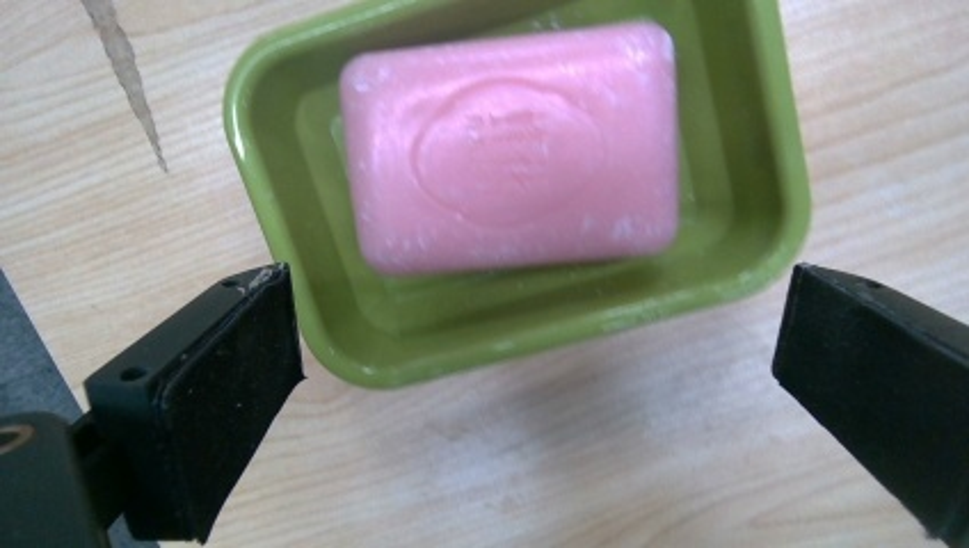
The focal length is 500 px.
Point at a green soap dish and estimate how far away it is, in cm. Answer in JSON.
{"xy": [398, 332], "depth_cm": 14.1}
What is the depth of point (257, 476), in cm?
18.1
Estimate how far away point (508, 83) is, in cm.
10.6
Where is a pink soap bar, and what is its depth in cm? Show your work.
Position in the image: (513, 165)
Edge pixels: (348, 168), (677, 135)
Apparent size = sqrt((677 - 348)^2 + (168 - 135)^2) = 331 px
Real size: about 7.4 cm
Distance from the camera = focal length * real size / apparent size = 500 * 7.4 / 331 = 11.2 cm
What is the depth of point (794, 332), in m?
0.085
